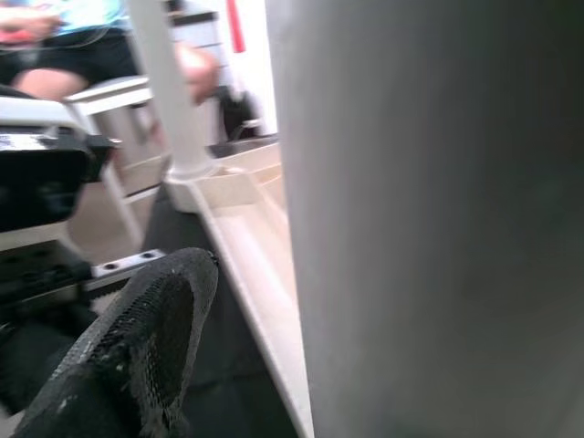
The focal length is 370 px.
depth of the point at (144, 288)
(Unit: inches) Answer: 2.9 in.
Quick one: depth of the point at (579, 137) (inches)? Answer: 1.2 in.
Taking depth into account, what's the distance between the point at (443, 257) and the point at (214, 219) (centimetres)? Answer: 34.9 cm.
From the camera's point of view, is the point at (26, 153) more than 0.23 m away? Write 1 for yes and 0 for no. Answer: 0
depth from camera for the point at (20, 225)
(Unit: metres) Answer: 0.151 m.
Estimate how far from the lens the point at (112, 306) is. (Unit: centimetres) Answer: 7.0 cm.
